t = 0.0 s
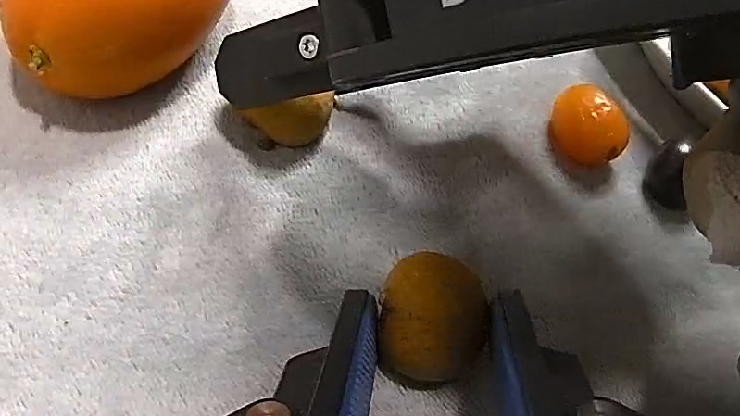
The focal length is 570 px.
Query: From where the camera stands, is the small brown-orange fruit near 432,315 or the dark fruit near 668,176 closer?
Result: The small brown-orange fruit
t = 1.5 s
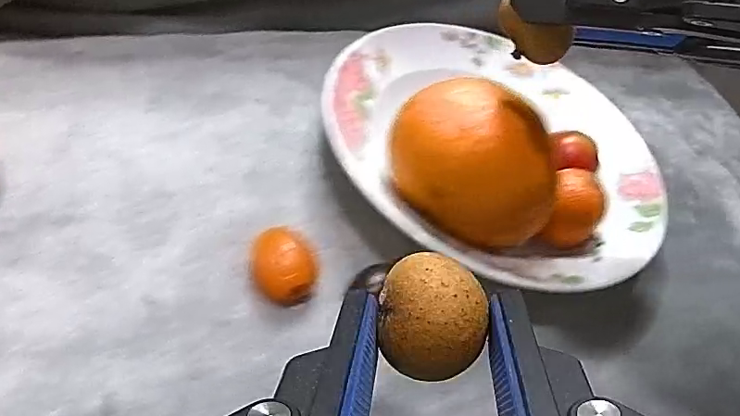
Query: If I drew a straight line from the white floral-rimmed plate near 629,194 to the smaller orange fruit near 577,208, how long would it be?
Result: 0.060 meters
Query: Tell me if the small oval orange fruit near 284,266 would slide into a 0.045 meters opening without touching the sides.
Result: Yes
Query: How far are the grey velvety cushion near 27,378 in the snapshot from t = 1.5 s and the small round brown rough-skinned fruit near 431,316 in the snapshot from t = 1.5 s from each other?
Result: 0.137 meters
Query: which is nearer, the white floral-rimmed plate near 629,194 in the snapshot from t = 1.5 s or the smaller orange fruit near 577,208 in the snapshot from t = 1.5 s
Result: The smaller orange fruit
